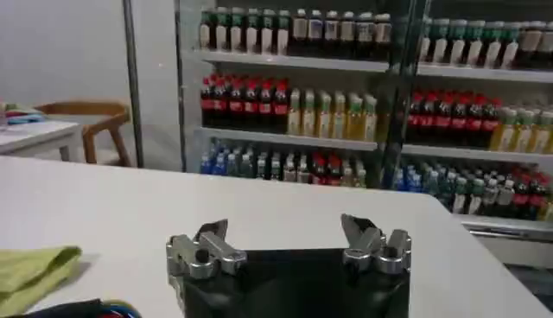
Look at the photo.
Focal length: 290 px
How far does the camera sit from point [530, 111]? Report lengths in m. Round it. Somewhere near 1.29 m.
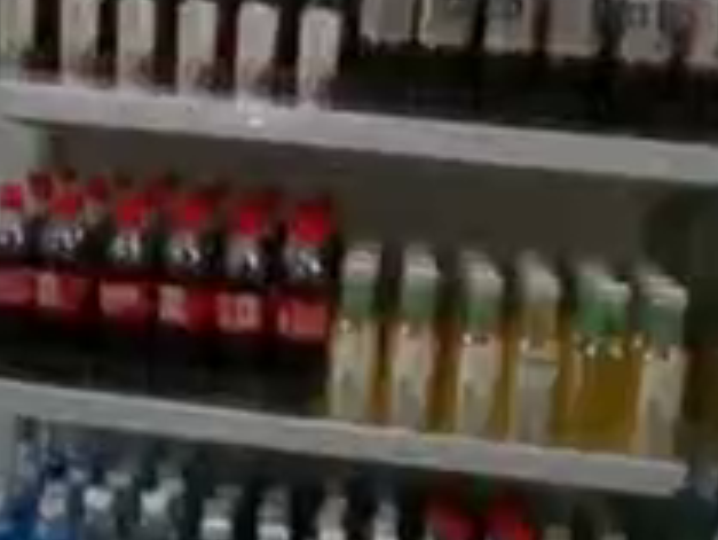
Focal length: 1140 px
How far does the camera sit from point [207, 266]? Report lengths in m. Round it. Somewhere near 1.37 m.
